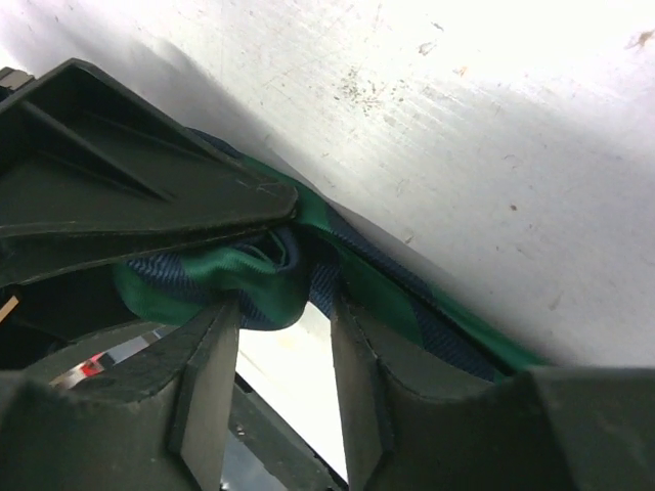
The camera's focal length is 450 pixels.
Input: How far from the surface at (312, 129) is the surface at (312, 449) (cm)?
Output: 25.7 cm
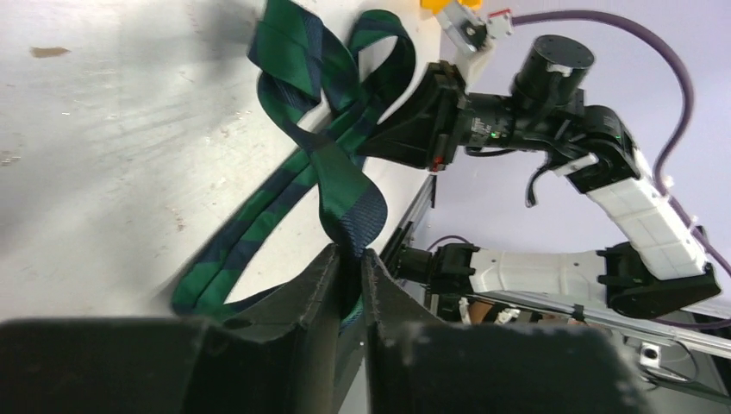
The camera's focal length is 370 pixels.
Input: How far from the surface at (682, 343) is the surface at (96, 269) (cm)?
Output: 107.5 cm
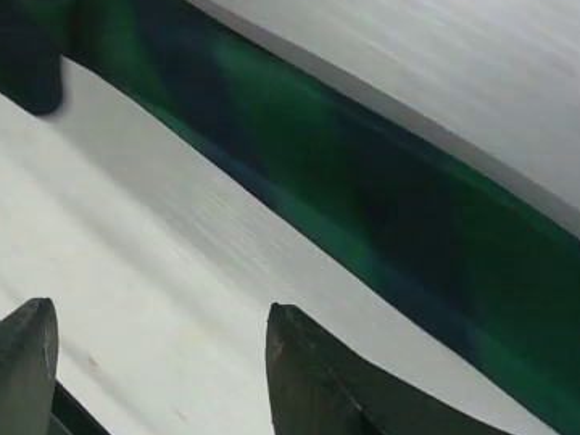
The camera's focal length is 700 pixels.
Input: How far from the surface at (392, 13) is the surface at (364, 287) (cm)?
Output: 7.2 cm
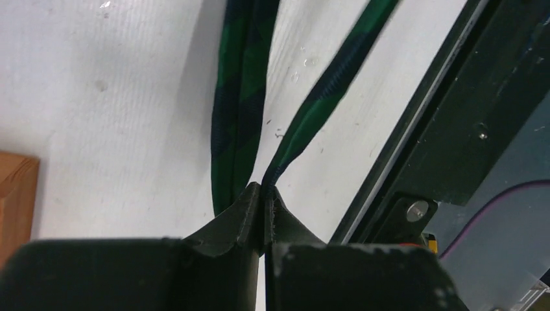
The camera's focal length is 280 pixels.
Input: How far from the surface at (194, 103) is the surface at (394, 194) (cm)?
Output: 23.1 cm
